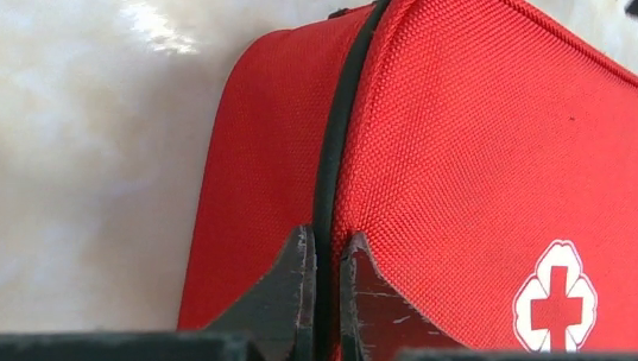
Prompt: distance camera the surface at 307,229
(in cm) A rough figure will do. Just the number.
Response: 14

Prompt: How far off is the surface at 172,264 from whoever took this picture? (in cm) A rough figure will do. Just the number.
Response: 21

Prompt: please estimate depth for the surface at 5,44
(in cm) A rough figure will do. Just the number.
Response: 17

Prompt: Kindly provide the distance between the surface at 314,32 and the surface at 172,264. (in cm) A rough figure will do. Just the number.
Response: 11

